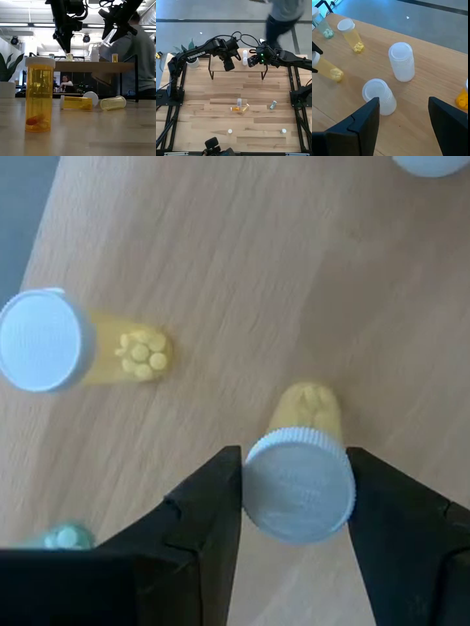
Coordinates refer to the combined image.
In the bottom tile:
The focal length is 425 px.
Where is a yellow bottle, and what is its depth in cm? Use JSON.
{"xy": [296, 476], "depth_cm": 9.1}
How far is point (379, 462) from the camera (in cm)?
9.6
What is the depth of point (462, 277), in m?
0.143
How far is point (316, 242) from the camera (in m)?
0.152
